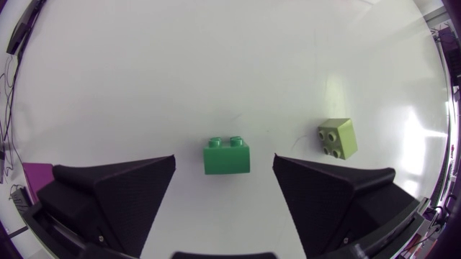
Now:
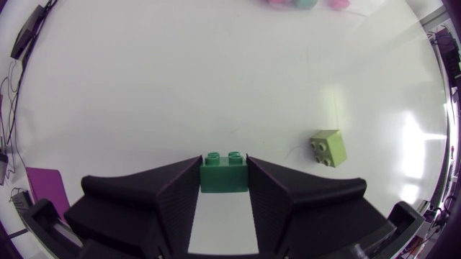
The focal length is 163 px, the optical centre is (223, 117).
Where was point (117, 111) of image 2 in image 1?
[111, 99]
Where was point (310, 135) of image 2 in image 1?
[317, 124]
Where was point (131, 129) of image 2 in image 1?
[126, 118]
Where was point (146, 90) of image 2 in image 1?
[142, 75]
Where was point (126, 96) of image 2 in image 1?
[121, 83]
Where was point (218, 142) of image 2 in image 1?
[221, 130]
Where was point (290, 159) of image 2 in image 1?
[297, 149]
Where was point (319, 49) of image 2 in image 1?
[326, 34]
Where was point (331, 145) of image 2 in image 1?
[342, 135]
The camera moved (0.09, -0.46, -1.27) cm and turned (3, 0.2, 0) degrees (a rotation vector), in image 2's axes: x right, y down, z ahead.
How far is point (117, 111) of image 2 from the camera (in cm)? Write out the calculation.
Same point in image 1: (111, 99)
Lens distortion: too large to triangulate
Depth by eye ≈ 15.7 cm
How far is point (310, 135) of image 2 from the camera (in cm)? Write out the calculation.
Same point in image 1: (317, 124)
Lens distortion: too large to triangulate
Depth by eye ≈ 15.4 cm
